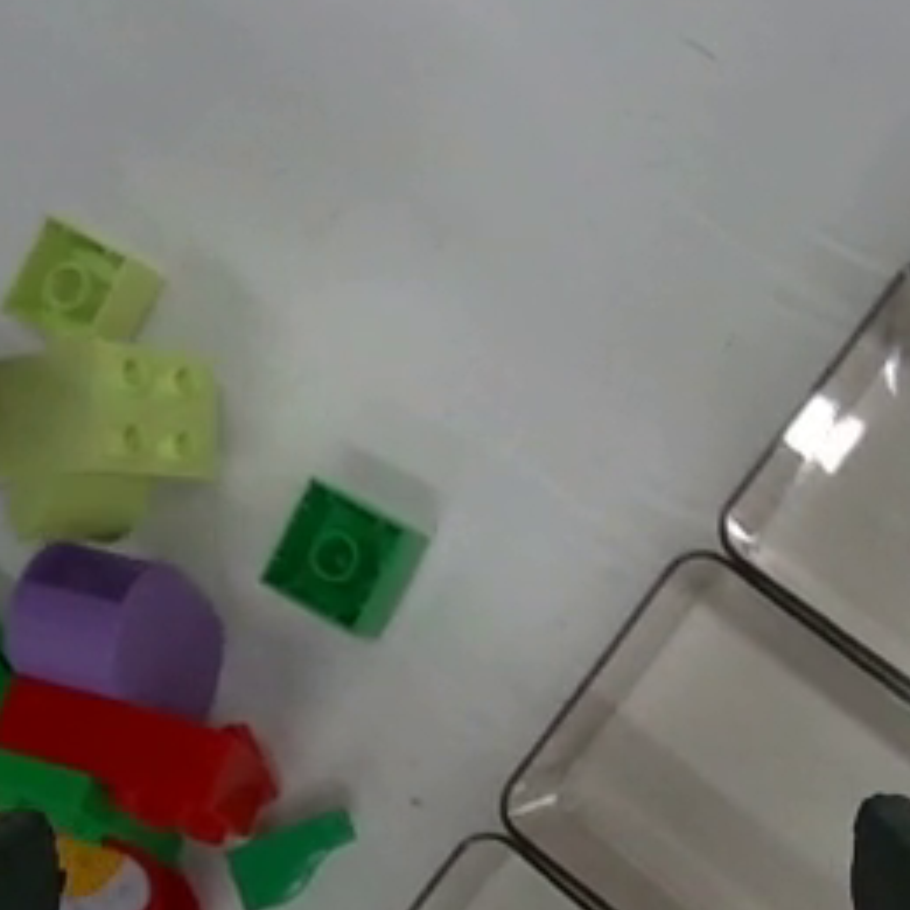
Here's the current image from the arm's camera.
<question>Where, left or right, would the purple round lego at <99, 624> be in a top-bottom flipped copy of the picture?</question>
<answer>left</answer>
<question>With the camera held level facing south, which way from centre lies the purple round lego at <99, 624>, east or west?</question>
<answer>east</answer>
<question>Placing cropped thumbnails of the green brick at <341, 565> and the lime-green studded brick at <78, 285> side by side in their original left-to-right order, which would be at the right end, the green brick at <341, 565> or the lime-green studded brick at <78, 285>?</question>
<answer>the green brick</answer>
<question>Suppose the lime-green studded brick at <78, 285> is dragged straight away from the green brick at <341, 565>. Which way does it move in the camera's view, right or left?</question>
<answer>left</answer>
